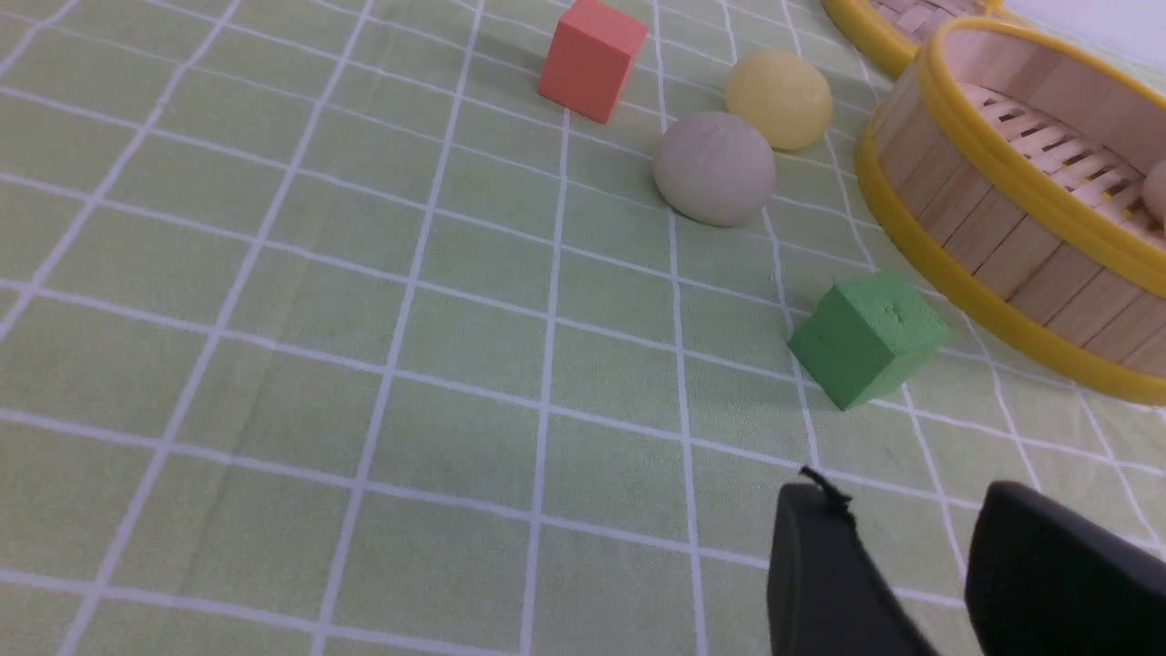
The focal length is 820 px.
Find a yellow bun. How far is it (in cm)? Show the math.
Location: (779, 89)
Endpoints: (739, 62), (824, 132)
Apparent size = √((824 - 739)² + (132 - 62)²) = 110 px
Physical size ≈ 5.4 cm
Depth = focal length · physical size / apparent size = 820 · 5.4 / 110 = 40.3 cm
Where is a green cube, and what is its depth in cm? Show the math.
Location: (876, 331)
Endpoints: (816, 380), (917, 291)
Apparent size = √((917 - 816)² + (380 - 291)²) = 135 px
Physical size ≈ 4.8 cm
Depth = focal length · physical size / apparent size = 820 · 4.8 / 135 = 29.2 cm
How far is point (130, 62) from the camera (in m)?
0.296
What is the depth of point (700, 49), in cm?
46.0
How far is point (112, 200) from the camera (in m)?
0.252
